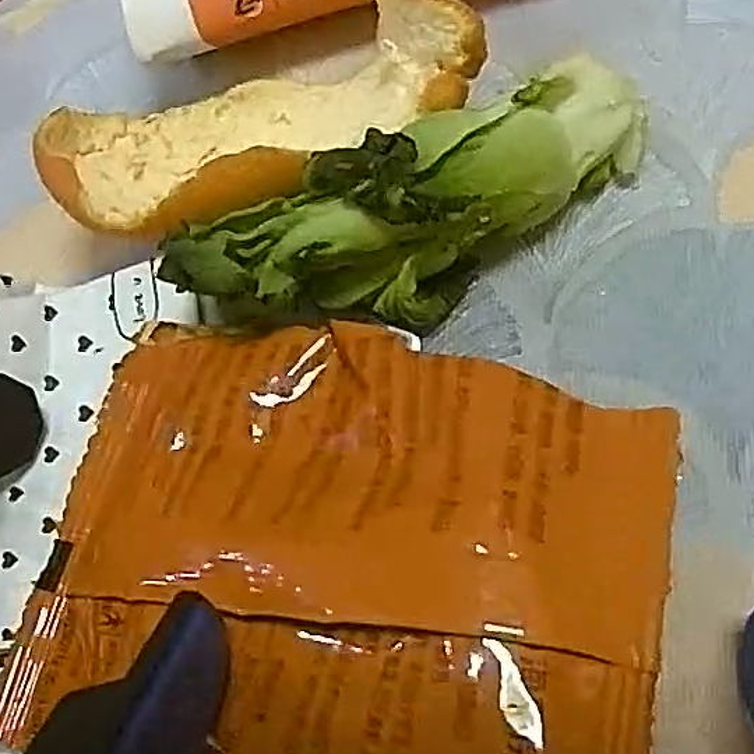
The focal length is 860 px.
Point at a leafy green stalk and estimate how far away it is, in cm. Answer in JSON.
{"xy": [440, 190], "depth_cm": 14.8}
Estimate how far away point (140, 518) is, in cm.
12.4
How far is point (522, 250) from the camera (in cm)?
16.8
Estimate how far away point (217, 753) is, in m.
0.10
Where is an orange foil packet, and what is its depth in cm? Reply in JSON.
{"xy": [356, 553], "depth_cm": 11.6}
